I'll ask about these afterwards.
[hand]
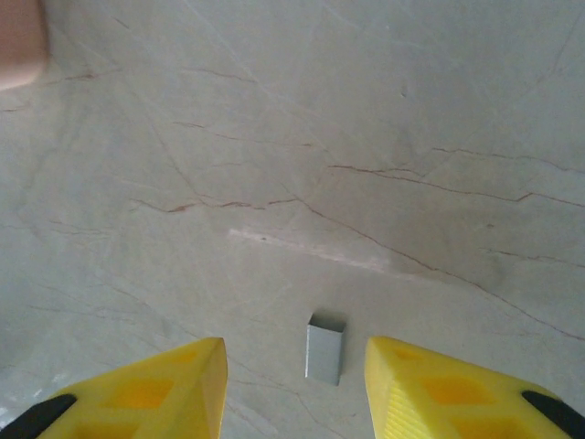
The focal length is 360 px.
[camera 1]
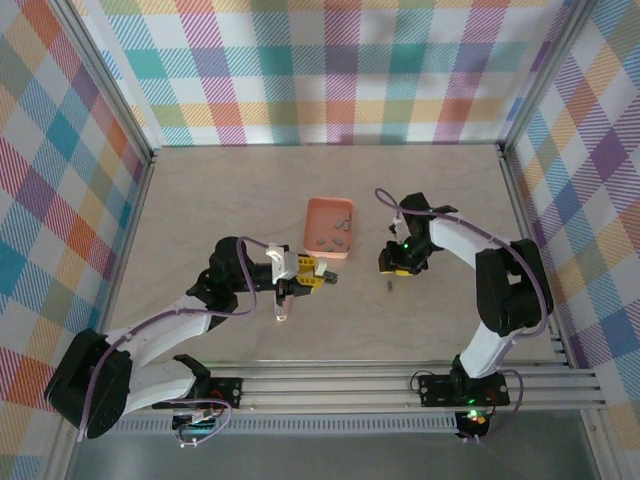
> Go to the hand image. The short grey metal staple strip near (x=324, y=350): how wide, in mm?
I'd put it at 14 mm.
